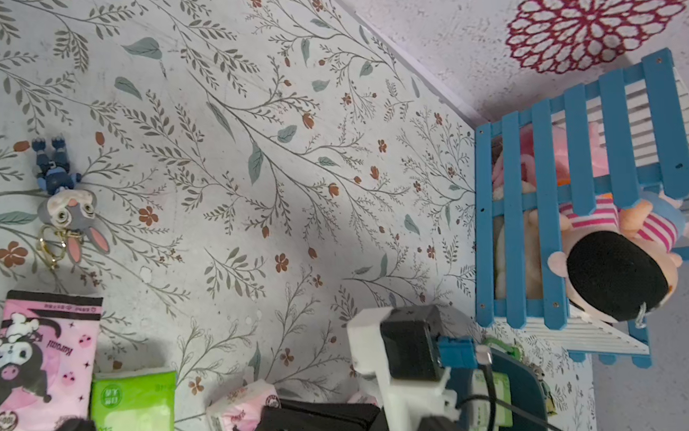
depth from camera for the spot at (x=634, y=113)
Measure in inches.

about 20.5 inches

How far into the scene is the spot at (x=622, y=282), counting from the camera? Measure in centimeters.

about 48.3 centimeters

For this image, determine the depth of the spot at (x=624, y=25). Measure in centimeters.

about 55.1 centimeters

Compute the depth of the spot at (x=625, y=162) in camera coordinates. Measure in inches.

about 19.4 inches

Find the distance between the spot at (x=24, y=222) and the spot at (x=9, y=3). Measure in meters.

about 0.148 meters

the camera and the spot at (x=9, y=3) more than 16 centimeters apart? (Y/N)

Y

